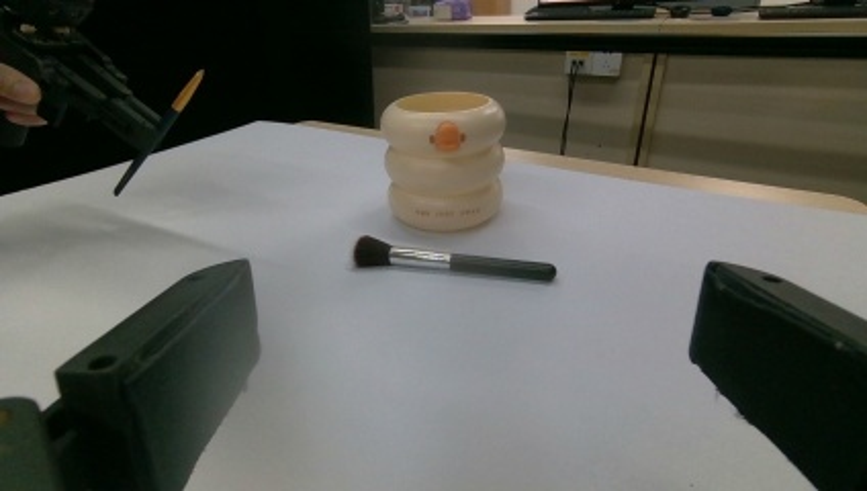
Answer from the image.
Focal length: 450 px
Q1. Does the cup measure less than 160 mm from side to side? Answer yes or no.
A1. yes

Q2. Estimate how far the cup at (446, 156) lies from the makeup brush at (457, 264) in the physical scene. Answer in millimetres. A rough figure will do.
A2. 83 mm

